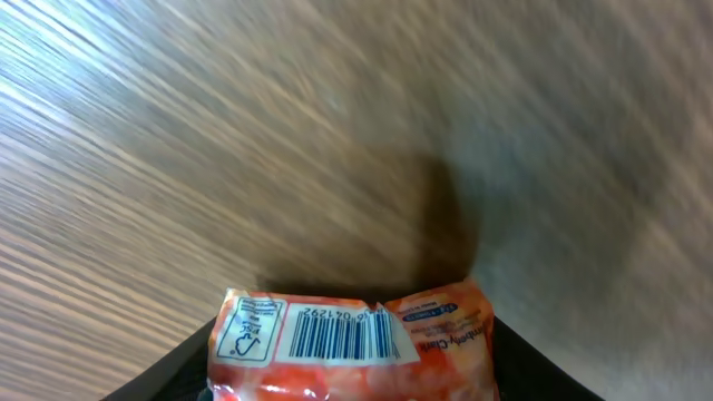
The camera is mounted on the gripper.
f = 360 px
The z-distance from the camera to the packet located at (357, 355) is 7 cm.
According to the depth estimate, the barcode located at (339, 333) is 7 cm from the camera.
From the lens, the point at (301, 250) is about 10 cm away.
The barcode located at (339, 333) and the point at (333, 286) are 3 cm apart.
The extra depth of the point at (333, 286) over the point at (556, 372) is 4 cm.
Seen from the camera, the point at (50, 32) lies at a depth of 6 cm.
